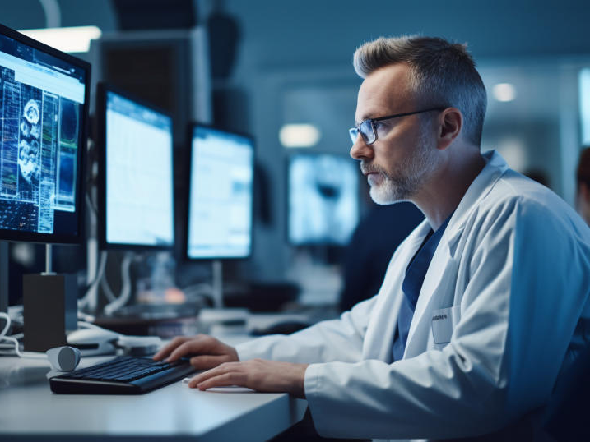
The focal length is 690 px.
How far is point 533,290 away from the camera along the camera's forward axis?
108 centimetres

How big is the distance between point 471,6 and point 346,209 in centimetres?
243

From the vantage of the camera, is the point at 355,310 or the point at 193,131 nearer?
the point at 355,310

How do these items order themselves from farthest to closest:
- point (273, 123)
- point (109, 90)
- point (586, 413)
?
point (273, 123) > point (109, 90) > point (586, 413)

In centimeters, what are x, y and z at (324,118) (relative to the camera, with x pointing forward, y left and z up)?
(612, -26, 91)

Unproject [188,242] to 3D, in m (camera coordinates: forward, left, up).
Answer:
(2.05, 0.32, -0.06)

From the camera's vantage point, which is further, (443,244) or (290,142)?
(290,142)

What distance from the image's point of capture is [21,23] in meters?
1.62

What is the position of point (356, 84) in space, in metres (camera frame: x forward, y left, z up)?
(5.78, -0.51, 1.14)

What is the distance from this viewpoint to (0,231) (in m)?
1.13

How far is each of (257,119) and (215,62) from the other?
64 cm

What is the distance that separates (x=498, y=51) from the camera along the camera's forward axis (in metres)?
5.61

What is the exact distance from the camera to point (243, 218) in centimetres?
236

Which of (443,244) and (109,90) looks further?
(109,90)

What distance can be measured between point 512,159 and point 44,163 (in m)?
5.33

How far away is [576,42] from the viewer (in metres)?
5.58

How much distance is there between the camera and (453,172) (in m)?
1.47

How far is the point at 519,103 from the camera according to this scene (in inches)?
231

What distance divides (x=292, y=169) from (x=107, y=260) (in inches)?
83.9

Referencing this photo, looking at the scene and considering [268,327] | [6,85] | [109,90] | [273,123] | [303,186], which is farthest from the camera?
[273,123]

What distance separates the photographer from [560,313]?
3.63 feet

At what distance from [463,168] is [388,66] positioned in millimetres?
272

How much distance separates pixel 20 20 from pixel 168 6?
5.61 feet
